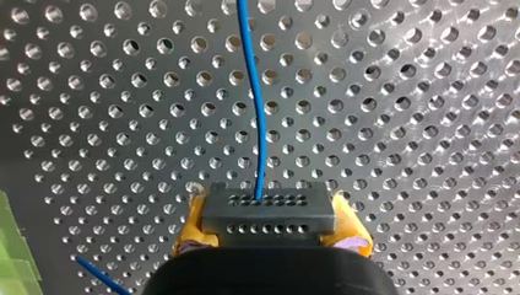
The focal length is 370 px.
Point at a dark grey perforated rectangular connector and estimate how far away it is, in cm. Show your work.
Location: (283, 219)
Endpoints: (202, 214), (332, 214)
Apparent size = 332 − 202 = 130 px
Real size ≈ 4.0 cm
Depth = focal length × real size ÷ apparent size = 370 × 4.0 ÷ 130 = 11.4 cm
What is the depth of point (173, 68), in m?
0.221
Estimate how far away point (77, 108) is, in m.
0.238
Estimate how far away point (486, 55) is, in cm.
21.1
